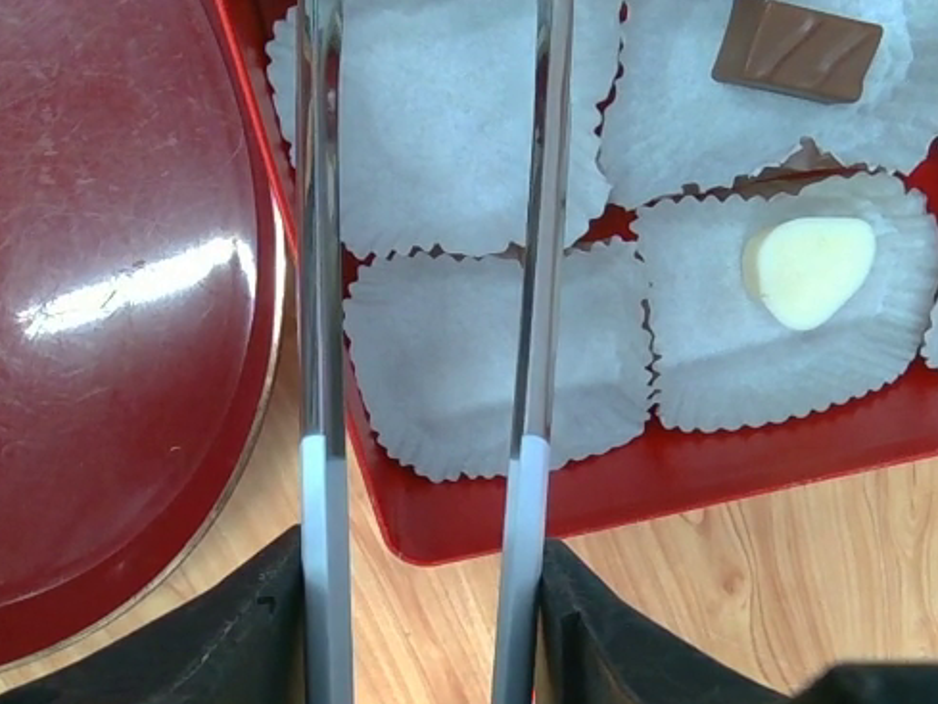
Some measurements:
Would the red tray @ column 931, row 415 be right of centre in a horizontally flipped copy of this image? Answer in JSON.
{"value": "no"}
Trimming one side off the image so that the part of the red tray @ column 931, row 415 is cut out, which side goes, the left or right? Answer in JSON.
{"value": "right"}
